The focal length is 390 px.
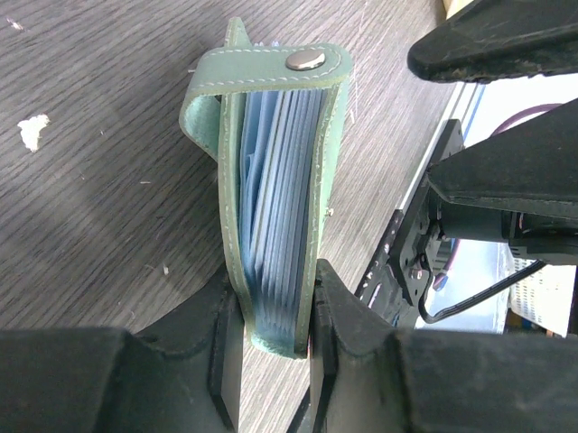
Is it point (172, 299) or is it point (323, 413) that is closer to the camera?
point (323, 413)

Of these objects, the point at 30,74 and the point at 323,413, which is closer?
the point at 323,413

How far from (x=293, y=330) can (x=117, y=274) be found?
0.201ft

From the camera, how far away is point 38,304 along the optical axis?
108 mm

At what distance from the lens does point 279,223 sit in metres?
0.112

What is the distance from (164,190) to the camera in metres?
0.140

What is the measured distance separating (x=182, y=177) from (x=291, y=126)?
0.180 ft

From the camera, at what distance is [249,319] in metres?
0.115

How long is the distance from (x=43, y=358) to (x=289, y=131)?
3.54 inches

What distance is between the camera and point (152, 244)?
13.7 cm

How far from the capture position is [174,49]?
140 millimetres

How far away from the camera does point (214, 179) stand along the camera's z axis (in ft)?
0.520

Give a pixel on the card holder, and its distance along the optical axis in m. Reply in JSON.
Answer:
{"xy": [276, 180], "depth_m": 0.111}

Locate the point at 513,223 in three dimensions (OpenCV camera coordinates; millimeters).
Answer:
(178, 5, 312)

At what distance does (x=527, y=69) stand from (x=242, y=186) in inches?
2.83

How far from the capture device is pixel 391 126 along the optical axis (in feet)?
0.980

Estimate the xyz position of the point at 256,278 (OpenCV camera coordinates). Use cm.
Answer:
(-0.9, 1.8, 11.0)

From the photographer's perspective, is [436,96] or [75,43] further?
[436,96]
